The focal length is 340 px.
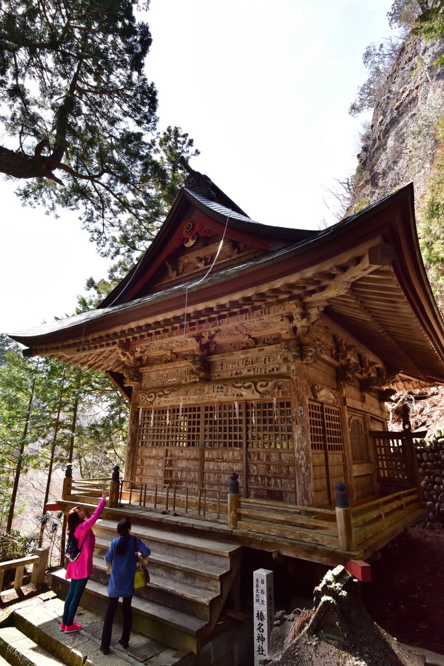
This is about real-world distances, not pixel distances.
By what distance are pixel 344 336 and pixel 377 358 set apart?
2.95 metres

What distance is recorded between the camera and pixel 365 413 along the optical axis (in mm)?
9773

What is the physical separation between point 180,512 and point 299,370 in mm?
3695

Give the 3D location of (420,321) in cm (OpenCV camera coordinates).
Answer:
(368, -21, 625)

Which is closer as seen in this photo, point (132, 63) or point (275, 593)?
point (275, 593)

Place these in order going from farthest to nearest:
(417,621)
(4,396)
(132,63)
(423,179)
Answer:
(423,179)
(4,396)
(132,63)
(417,621)

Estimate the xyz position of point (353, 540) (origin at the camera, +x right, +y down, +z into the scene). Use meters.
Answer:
(1.72, 2.72, 4.41)

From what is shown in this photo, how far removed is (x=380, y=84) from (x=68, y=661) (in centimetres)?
4491

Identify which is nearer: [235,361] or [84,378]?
[235,361]

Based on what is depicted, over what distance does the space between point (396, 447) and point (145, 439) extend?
723 centimetres

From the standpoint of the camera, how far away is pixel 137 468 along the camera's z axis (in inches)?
357

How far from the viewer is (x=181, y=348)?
28.3ft

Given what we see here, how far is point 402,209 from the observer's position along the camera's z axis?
3.94m

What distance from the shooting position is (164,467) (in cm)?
841

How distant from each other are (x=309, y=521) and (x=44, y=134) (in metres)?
11.5

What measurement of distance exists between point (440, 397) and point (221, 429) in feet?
48.7

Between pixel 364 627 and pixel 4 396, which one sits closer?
pixel 364 627

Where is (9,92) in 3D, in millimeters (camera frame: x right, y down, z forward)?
(-5465, -6202, 8688)

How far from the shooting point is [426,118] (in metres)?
22.3

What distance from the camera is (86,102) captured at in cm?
1045

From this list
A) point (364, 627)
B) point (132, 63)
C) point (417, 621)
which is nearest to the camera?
point (364, 627)

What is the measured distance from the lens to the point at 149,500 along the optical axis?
825 centimetres

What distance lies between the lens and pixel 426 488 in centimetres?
1259
